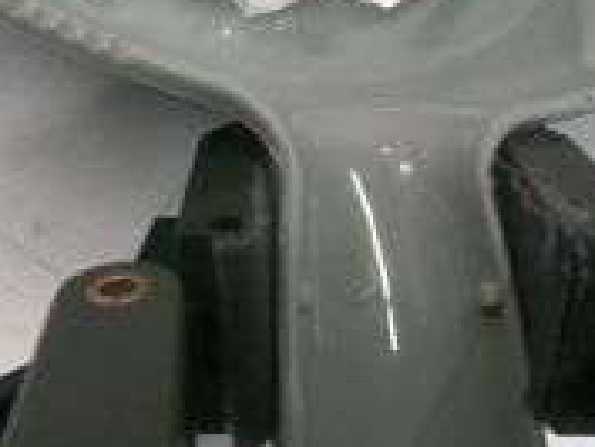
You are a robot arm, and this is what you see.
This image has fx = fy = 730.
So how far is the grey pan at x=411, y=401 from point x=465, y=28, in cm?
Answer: 8.0 centimetres
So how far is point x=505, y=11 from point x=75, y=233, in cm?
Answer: 8.9 centimetres
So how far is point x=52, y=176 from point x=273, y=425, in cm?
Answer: 6.0 centimetres
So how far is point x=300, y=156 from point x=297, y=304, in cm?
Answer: 2.1 centimetres
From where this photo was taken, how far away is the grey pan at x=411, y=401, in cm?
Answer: 8.3 centimetres
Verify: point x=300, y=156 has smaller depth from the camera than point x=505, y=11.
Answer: Yes
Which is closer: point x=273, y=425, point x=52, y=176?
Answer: Point x=273, y=425
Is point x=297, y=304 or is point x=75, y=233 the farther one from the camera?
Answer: Point x=75, y=233
